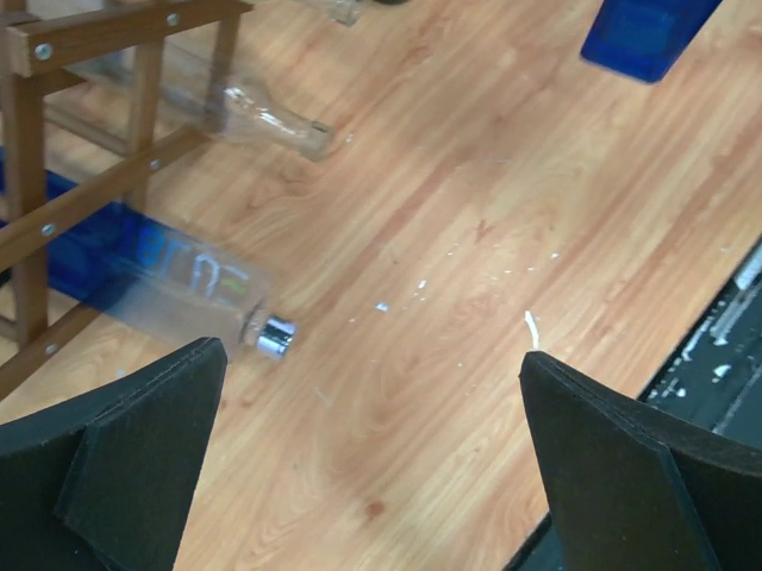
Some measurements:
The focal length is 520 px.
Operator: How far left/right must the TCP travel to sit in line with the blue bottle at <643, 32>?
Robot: Close to 0.172 meters right.
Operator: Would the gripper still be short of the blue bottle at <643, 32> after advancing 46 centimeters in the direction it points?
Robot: no
